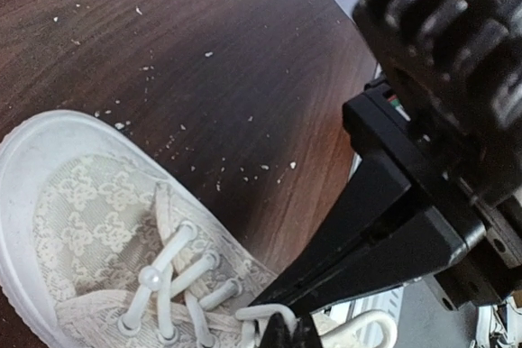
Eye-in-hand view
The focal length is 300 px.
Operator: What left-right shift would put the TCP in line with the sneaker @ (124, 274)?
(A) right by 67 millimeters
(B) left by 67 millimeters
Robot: B
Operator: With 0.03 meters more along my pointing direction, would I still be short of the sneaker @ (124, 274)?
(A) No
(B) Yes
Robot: A
